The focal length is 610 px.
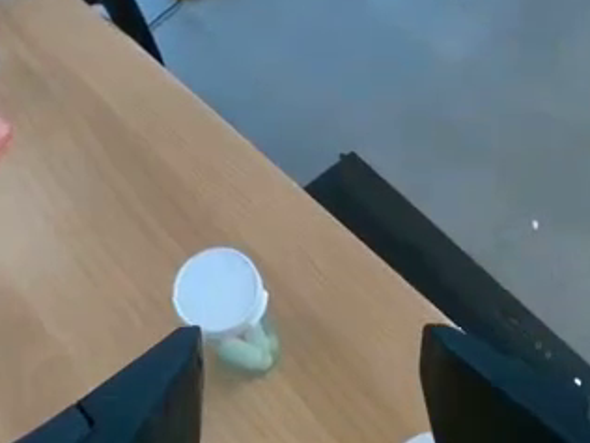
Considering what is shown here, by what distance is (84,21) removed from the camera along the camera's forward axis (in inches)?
12.65

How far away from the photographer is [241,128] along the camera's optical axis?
1.486 m

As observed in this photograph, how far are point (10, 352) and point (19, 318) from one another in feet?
0.047

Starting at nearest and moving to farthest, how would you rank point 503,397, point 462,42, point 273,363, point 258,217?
1. point 503,397
2. point 273,363
3. point 258,217
4. point 462,42

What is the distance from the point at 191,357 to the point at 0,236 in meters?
0.211

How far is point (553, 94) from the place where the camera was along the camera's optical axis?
1.439 m

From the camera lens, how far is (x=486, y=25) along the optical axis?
1556mm

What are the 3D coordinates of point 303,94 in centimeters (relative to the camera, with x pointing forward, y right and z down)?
(152.1, 1.9, -31.5)

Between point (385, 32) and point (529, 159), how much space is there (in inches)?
19.66

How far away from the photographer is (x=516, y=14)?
1.564 metres

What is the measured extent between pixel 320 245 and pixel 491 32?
4.808 ft

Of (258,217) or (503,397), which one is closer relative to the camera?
(503,397)

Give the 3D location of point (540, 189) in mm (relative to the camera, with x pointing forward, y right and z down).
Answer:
(1326, 526, -67)

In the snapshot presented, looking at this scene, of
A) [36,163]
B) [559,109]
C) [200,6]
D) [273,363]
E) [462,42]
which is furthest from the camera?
[200,6]

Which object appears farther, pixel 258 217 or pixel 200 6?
pixel 200 6

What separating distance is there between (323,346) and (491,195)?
1189mm

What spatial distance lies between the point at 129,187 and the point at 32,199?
0.153 ft

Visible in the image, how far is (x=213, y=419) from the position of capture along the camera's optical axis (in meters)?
0.217

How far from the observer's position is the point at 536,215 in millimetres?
1299

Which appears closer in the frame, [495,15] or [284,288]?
[284,288]

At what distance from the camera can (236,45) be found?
5.314 ft

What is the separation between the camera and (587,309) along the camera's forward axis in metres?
1.195

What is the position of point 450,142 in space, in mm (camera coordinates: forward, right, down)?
(1407, 354, -178)
